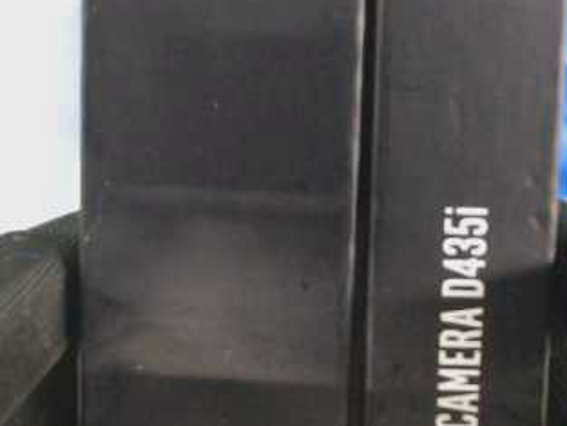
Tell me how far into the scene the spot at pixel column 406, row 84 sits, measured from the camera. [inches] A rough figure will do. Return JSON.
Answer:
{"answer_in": 5}
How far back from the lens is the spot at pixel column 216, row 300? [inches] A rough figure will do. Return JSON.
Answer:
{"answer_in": 5}
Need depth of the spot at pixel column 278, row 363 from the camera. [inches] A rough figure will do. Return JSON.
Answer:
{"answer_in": 5}
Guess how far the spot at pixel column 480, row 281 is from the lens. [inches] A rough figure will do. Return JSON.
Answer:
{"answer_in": 5}
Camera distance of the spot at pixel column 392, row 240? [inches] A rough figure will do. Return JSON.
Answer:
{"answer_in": 5}
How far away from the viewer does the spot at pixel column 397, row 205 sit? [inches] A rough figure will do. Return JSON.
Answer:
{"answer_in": 5}
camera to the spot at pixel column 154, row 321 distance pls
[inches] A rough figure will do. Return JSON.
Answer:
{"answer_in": 5}
